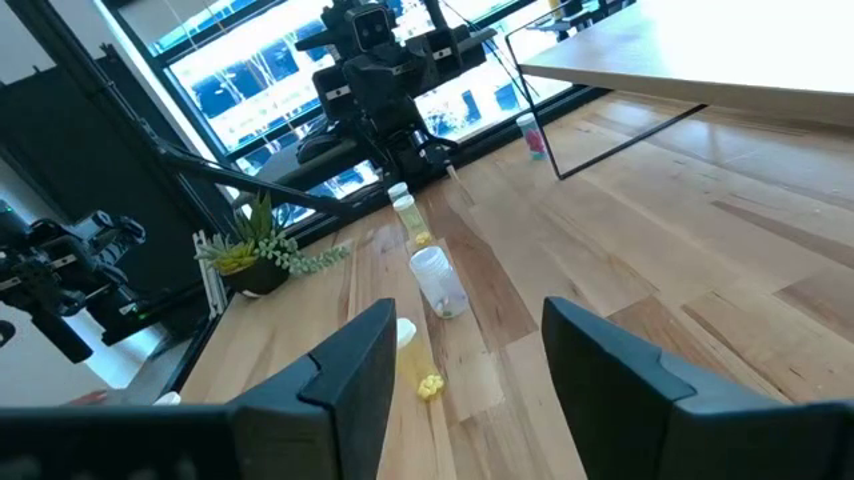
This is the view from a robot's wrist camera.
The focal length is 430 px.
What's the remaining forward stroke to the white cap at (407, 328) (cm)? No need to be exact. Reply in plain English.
Approx. 16 centimeters.
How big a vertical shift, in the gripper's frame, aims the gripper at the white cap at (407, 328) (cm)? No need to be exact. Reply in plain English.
Offset is 11 centimeters down.
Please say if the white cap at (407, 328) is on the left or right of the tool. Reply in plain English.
From what I can see, left.
